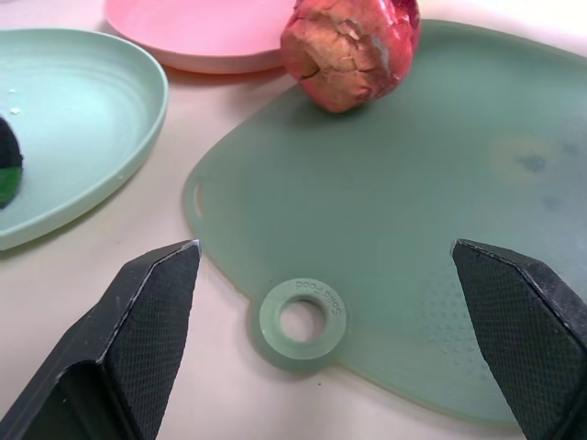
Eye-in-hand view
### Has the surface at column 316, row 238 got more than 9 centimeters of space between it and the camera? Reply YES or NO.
YES.

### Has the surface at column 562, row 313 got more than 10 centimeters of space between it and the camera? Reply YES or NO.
NO.

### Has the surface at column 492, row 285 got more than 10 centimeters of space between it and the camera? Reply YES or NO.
NO.

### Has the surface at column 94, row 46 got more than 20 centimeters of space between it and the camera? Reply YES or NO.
YES.

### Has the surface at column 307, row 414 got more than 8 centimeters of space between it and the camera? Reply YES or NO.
YES.

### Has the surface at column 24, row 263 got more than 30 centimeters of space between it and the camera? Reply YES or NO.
NO.

